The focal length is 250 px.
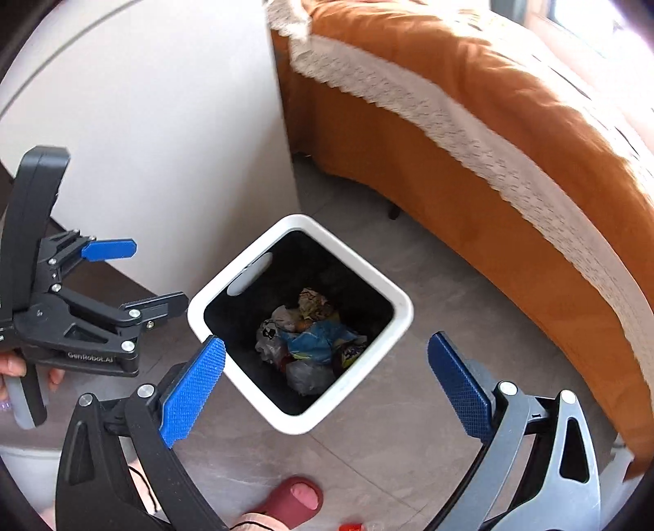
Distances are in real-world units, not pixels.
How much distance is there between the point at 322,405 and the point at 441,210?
40.0cm

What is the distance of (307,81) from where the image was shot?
0.398 meters

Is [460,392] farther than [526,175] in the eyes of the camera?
No

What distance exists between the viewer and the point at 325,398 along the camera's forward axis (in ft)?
0.762

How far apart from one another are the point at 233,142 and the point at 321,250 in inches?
7.70

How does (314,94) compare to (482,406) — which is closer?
(482,406)

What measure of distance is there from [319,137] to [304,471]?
75.9 centimetres

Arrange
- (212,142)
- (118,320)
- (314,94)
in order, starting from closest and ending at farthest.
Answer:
(118,320) → (212,142) → (314,94)

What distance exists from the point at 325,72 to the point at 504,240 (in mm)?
431

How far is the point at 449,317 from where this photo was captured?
54.9 centimetres

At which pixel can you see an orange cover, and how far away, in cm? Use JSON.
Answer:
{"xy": [470, 123], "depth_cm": 26.5}

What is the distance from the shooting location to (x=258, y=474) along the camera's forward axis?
0.411 meters

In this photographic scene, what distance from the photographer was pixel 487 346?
0.506 metres

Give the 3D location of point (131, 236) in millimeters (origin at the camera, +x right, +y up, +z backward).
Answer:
(-259, 43, -260)

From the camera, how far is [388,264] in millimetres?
616

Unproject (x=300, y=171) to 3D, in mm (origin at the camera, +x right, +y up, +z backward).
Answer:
(-80, 313, -764)

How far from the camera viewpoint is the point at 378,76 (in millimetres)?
303

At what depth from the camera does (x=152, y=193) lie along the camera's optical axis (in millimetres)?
252

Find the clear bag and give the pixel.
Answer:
(305, 376)
